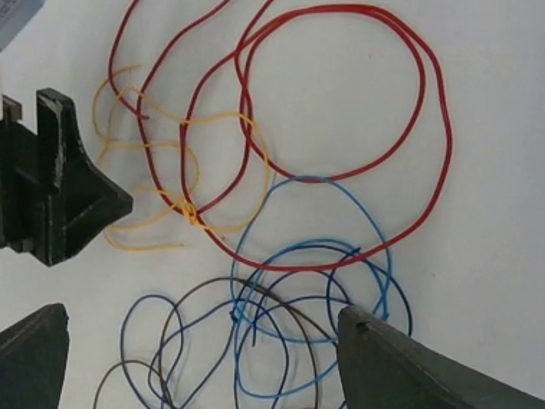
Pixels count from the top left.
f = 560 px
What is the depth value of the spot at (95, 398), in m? 0.411
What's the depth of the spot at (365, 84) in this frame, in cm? 40.3
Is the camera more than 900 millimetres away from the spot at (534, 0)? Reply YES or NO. NO
